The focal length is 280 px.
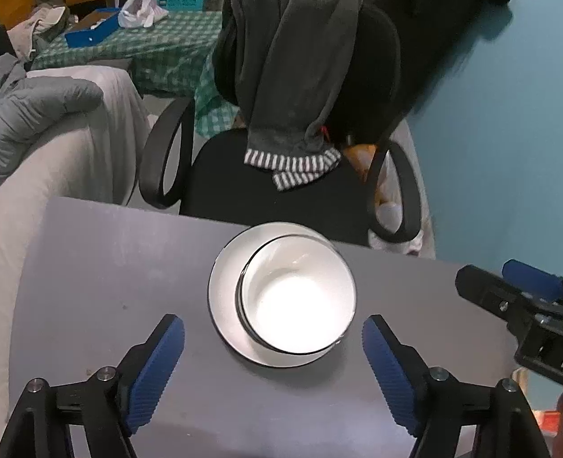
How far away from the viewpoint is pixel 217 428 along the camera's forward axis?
250 mm

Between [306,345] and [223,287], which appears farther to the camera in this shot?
[223,287]

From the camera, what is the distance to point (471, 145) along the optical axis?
2.017 feet

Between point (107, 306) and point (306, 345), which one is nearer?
point (306, 345)

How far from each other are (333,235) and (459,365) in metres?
0.391

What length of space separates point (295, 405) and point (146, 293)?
0.742ft

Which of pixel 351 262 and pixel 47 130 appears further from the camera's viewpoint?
pixel 47 130

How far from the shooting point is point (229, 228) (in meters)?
0.352

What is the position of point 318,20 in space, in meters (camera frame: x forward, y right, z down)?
(0.429, 0.078, -0.418)

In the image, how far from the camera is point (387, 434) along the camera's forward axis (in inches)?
11.18

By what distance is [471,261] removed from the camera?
60.1 cm

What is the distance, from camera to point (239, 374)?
11.17 inches

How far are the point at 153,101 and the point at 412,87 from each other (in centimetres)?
117.0

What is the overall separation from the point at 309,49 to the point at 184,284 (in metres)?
0.506

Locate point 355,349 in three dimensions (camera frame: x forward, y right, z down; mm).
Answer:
(325, 99, 157)

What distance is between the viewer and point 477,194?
59.5 cm

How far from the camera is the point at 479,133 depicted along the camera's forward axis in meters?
0.577

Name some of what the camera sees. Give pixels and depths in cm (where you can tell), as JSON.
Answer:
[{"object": "grey table", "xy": [104, 291], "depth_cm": 27.8}, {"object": "black office chair", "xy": [274, 193], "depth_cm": 62.7}, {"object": "white bowl", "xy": [296, 300]}, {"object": "white plate", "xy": [229, 323], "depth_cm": 26.3}]
